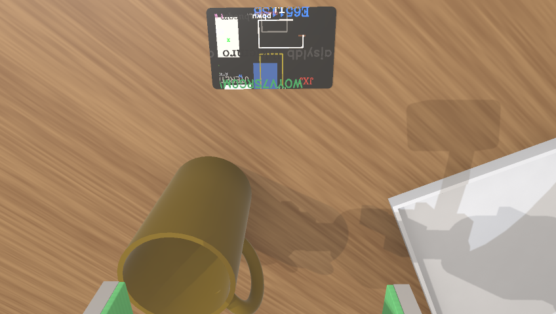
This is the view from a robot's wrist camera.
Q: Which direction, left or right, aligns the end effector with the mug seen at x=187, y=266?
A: left
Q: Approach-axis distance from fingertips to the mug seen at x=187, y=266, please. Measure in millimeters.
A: 96
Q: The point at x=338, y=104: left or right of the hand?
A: right
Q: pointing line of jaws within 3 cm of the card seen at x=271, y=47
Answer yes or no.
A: No
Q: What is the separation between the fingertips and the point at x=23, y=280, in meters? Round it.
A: 0.32
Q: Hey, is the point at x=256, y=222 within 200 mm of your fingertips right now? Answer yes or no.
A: Yes
